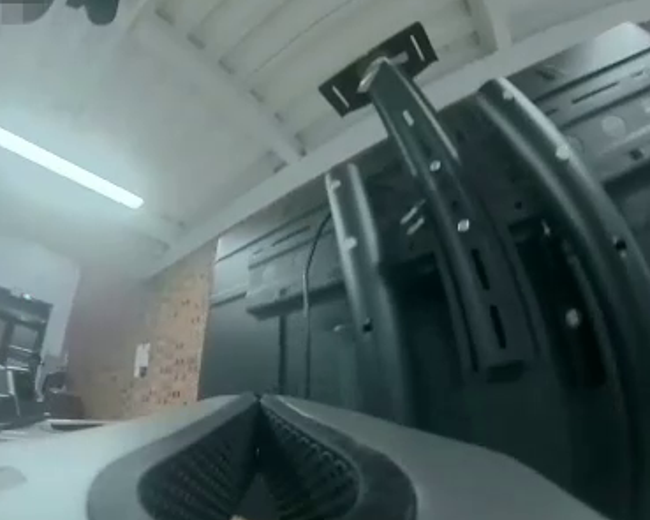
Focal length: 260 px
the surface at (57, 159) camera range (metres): 1.0
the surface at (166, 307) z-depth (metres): 2.0
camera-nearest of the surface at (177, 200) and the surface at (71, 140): surface at (71, 140)
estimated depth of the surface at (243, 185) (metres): 2.1
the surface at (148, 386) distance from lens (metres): 1.8
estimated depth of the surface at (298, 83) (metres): 1.5
